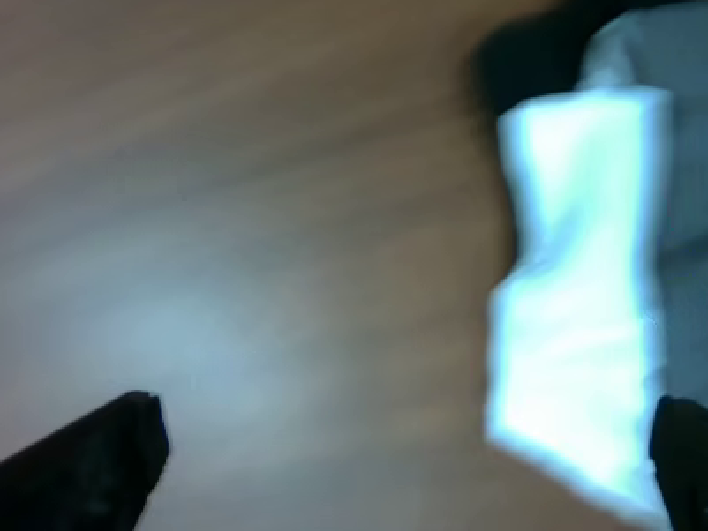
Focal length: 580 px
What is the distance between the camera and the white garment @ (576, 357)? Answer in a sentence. That's 9.6 inches.
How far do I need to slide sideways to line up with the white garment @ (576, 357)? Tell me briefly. Something like 2.8 inches right.
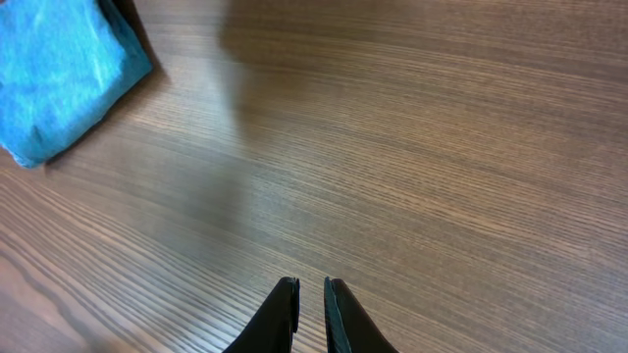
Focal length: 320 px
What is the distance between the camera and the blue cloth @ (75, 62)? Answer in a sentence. That's 15.1 inches.
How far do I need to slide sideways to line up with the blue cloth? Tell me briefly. Something like 11.4 inches left.
